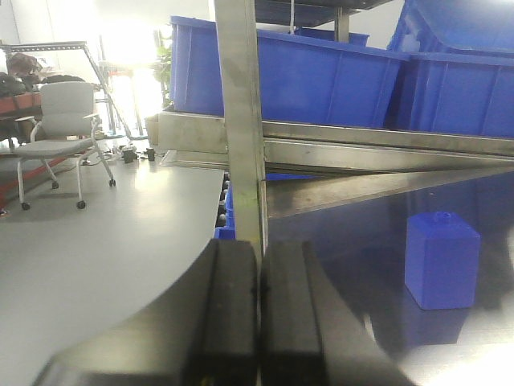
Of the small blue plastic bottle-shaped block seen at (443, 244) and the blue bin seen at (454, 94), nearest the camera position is the small blue plastic bottle-shaped block.
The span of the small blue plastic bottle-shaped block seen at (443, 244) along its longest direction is 8 centimeters.
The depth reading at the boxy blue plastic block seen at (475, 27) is 102 centimeters.
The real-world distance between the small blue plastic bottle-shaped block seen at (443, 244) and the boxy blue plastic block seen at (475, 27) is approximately 93 centimeters.
